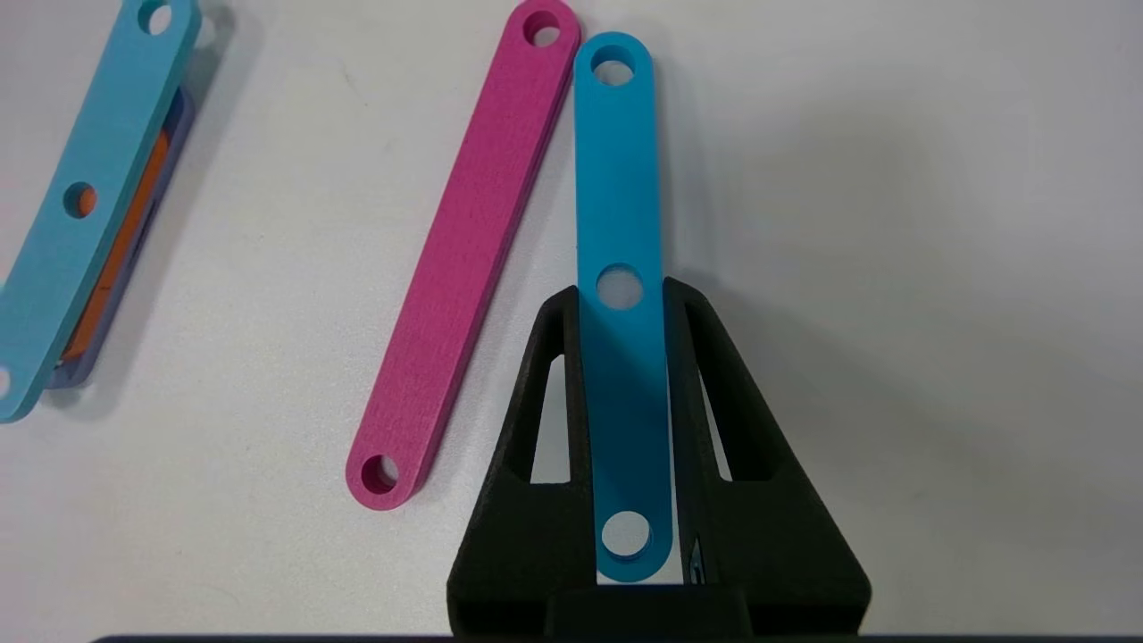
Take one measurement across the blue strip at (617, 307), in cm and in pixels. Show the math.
Actual size ≈ 1.8 cm
Edges: (580, 309), (663, 305)
Size in the image = sqrt((663 - 580)^2 + (309 - 305)^2) = 83 px
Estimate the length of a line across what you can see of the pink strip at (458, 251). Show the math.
Actual size ≈ 1.9 cm
Edges: (426, 240), (502, 267)
Size in the image = sqrt((502 - 426)^2 + (267 - 240)^2) = 81 px
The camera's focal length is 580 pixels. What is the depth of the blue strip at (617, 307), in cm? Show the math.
Distance from the camera = focal length * actual size / size in the image = 580 * 1.8 / 83 = 12.6 cm
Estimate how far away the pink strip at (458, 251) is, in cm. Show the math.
Distance from the camera = focal length * actual size / size in the image = 580 * 1.9 / 81 = 13.6 cm
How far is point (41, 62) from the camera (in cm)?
16.3
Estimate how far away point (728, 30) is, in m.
0.140
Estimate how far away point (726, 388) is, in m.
0.106
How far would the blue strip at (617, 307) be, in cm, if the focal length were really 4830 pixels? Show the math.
Distance from the camera = focal length * actual size / size in the image = 4830 * 1.8 / 83 = 104.7 cm
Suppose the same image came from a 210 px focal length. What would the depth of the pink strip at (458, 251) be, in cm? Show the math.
Distance from the camera = focal length * actual size / size in the image = 210 * 1.9 / 81 = 4.9 cm
